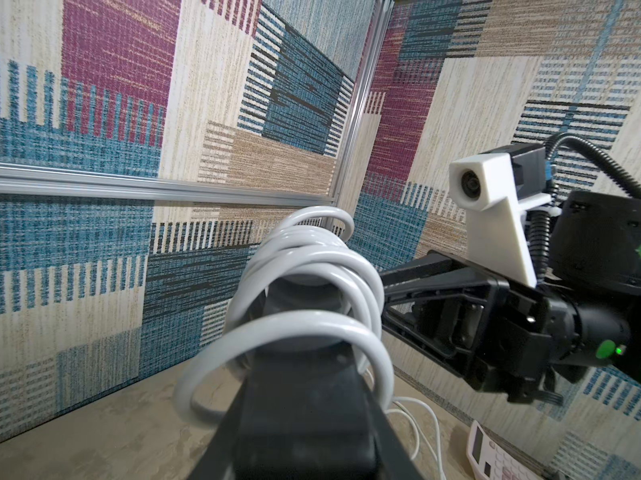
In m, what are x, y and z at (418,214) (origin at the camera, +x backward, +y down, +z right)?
(-0.754, -0.067, 0.265)

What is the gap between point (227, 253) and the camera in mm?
625

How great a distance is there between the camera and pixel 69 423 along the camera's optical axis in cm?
41.9

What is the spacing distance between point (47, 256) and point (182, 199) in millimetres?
194

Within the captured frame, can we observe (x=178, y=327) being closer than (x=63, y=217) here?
No

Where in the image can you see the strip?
(305,325)

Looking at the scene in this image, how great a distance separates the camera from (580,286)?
208 mm

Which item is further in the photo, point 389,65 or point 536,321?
point 389,65

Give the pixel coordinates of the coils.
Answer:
(308, 266)

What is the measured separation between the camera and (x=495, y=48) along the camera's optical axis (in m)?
0.627

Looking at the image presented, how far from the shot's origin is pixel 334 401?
6.8cm

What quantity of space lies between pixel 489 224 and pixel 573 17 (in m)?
0.665

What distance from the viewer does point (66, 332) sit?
1.326ft

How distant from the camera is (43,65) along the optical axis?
0.283 meters

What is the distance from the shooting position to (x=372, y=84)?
0.795 meters

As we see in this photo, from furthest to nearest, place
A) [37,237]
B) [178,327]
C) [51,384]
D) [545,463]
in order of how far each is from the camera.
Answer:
[545,463], [178,327], [51,384], [37,237]

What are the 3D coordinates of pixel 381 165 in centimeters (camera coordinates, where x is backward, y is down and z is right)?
(-79.9, -20.9, 17.8)

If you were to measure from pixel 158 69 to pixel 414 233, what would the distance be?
66.5 cm

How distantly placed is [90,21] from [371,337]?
0.454 meters
